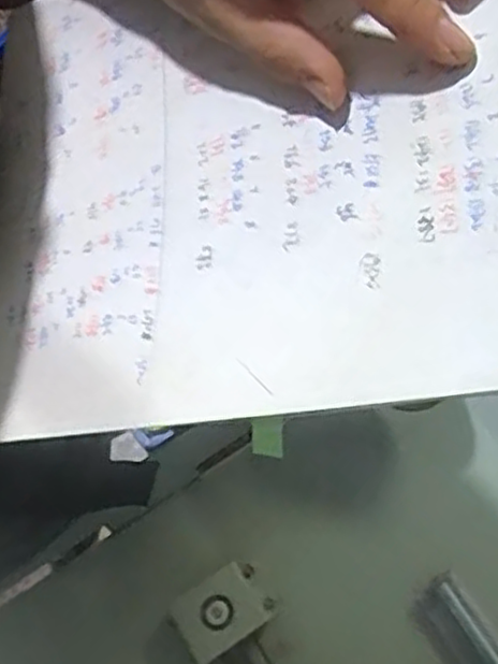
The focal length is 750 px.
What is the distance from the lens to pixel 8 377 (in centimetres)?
30.1

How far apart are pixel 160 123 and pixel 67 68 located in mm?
70

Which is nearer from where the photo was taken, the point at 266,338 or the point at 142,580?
the point at 266,338

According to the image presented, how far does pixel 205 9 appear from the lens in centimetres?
24.9

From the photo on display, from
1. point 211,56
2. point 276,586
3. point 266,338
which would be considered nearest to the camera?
point 266,338

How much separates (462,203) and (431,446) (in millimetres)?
548

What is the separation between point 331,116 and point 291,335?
0.073 meters

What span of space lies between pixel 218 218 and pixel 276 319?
0.047m

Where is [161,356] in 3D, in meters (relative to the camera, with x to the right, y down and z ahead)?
(-0.030, 0.008, 0.261)

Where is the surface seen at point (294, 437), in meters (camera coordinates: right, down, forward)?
(0.046, 0.105, 0.740)

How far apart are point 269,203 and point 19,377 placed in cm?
12.4

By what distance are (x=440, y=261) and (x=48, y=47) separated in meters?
0.224

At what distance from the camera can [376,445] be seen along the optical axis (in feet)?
2.381

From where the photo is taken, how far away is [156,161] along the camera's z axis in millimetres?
285

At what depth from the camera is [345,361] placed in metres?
0.218

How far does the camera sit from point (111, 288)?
0.284 meters

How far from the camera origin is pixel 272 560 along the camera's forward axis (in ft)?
2.312

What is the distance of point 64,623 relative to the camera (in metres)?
0.696

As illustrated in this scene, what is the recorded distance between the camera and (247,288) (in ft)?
0.814

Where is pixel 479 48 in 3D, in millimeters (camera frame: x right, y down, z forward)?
(68, -83, 213)

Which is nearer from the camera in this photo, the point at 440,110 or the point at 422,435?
the point at 440,110

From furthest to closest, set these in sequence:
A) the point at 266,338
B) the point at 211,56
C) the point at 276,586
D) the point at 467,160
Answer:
the point at 276,586
the point at 211,56
the point at 266,338
the point at 467,160
